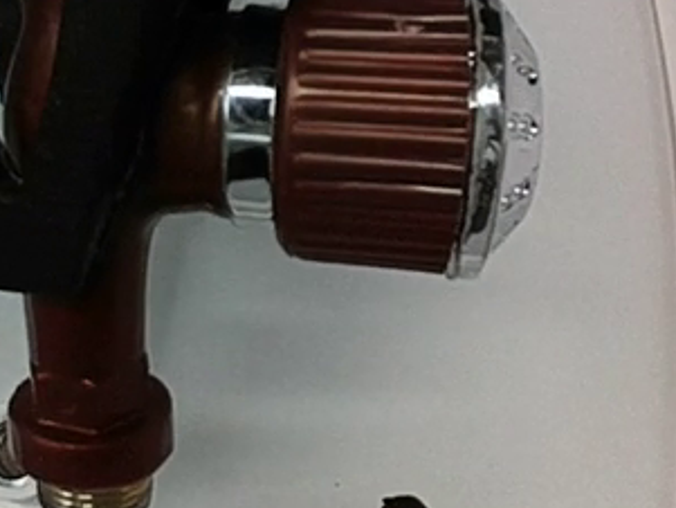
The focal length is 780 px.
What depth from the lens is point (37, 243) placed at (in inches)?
3.72

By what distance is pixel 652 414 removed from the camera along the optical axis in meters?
0.486

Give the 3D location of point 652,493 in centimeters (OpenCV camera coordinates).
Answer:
(20.8, 15.8, 46.9)

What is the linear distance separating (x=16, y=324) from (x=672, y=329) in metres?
0.427

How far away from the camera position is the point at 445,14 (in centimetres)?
8.5

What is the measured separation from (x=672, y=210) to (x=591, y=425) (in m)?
0.191

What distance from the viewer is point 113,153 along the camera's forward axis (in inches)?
3.42

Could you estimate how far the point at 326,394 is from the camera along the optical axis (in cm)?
38.3

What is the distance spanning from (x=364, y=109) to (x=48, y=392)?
2.51 inches

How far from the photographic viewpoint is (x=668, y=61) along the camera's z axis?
596 mm

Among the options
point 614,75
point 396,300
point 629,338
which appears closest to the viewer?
point 396,300

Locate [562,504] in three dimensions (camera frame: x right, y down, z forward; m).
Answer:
(0.135, 0.148, 0.432)

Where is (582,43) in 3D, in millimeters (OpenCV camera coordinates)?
(192, -154, 562)

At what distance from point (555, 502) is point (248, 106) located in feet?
1.329

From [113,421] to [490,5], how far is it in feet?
0.259

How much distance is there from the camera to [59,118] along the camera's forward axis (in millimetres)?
84

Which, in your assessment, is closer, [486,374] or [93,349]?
[93,349]

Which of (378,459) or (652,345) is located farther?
(652,345)

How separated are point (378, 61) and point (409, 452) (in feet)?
1.102

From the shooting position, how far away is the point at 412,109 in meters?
0.085

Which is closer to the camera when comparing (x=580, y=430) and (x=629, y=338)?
(x=580, y=430)

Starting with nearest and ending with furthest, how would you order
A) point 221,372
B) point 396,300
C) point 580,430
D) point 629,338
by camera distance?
point 221,372 < point 396,300 < point 580,430 < point 629,338

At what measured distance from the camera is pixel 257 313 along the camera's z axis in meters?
0.377
